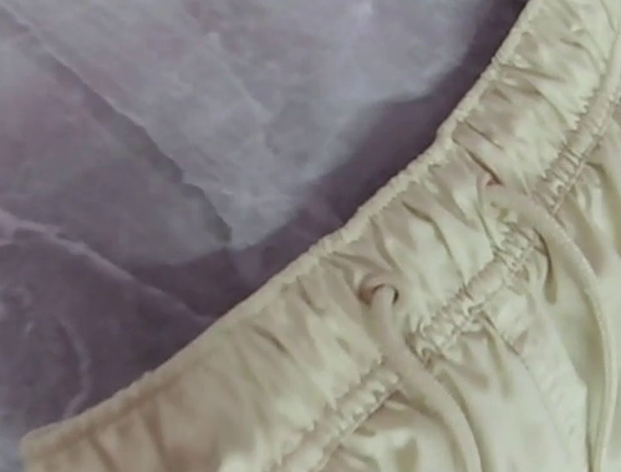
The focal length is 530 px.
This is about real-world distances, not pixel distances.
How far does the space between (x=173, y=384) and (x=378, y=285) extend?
0.061m

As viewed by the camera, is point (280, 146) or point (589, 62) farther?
point (589, 62)

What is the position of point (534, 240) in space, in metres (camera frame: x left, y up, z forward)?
(-0.072, -0.001, 0.159)

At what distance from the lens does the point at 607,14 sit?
6.99 inches

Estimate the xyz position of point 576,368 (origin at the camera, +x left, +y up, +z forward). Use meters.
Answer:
(-0.094, -0.045, 0.162)

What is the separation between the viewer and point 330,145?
0.495 feet

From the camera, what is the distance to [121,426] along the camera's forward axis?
124 millimetres

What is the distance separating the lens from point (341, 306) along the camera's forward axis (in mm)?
141

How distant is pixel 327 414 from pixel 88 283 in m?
0.073

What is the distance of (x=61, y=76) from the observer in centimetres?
13.0

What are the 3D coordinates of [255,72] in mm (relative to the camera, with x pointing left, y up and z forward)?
(16, 47, 146)

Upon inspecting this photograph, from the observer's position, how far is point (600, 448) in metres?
0.164

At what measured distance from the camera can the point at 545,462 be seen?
15.5cm

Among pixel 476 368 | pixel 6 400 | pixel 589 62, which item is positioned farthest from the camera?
pixel 589 62

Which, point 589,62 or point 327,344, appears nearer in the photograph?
point 327,344

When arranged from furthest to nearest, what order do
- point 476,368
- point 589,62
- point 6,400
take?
point 589,62, point 476,368, point 6,400

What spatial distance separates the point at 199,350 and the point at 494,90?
121 millimetres

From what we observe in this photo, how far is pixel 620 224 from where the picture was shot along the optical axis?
0.174 metres

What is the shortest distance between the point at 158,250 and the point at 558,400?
13.8 cm

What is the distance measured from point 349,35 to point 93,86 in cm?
7.8

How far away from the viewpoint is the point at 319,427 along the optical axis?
5.32 inches

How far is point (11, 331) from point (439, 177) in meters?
0.129
